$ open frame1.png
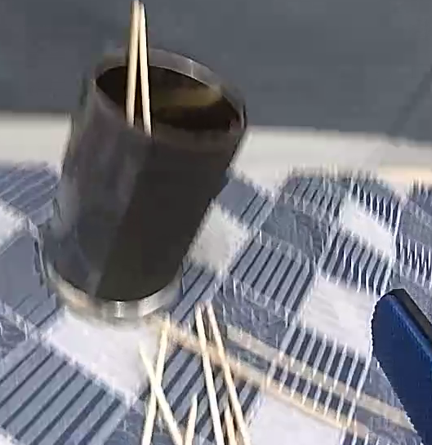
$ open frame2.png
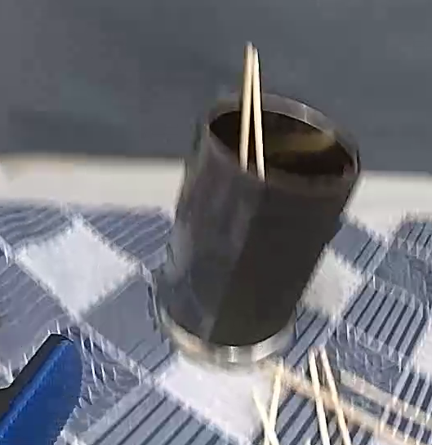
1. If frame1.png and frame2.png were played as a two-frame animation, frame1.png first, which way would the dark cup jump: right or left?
right
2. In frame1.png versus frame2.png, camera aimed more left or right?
right
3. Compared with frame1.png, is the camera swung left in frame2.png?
yes
